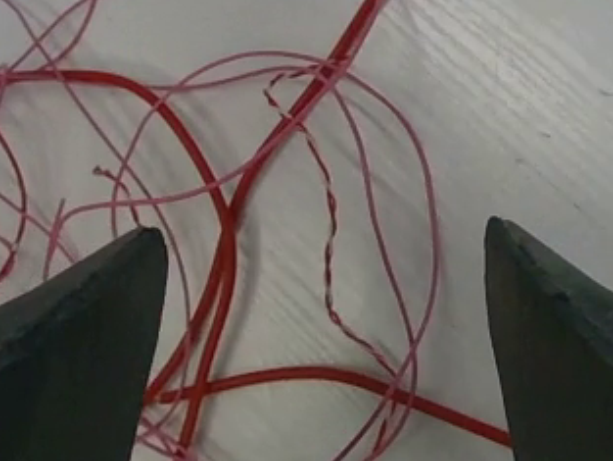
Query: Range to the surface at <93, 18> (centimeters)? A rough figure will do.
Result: 24
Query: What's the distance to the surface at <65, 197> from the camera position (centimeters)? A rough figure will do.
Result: 24
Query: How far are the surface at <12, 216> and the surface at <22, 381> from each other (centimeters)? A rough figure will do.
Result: 17
